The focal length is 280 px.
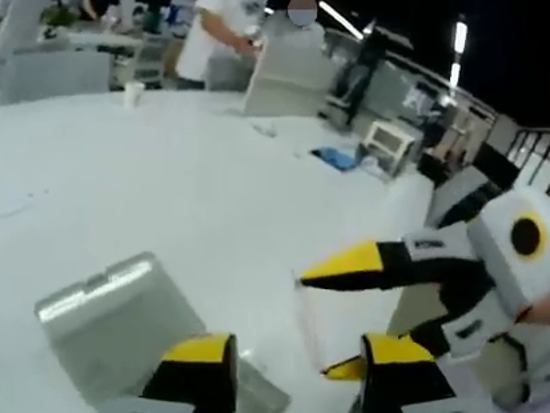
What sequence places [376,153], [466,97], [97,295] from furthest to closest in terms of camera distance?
[466,97], [376,153], [97,295]

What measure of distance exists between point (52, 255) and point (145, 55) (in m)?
2.620

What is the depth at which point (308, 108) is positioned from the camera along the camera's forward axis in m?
1.542

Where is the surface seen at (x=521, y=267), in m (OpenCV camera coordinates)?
(0.152, 0.036, 0.123)

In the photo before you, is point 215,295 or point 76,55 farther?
point 76,55

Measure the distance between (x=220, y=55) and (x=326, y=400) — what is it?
1.543m

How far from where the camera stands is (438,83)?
449.7 centimetres

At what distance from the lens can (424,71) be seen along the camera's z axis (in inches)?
178.88

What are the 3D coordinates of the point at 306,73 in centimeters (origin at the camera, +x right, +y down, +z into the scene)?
(15.4, -67.2, 132.2)

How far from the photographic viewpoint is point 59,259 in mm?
318

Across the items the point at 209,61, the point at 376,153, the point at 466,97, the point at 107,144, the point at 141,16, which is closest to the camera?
the point at 107,144

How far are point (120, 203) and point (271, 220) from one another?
1.010 feet

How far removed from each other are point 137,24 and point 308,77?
9.989ft

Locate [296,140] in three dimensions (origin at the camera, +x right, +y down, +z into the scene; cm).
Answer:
(8.5, -26.9, 113.2)

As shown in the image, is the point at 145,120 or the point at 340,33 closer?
the point at 145,120

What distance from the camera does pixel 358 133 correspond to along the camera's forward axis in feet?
5.661

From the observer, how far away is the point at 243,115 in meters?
1.141

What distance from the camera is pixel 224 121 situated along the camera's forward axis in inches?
40.69

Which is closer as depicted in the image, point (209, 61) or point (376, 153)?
point (376, 153)

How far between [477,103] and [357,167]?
5165mm

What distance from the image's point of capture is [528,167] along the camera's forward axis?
12.198ft

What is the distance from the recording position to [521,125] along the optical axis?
12.985 feet

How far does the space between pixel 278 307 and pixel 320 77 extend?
1.370 metres
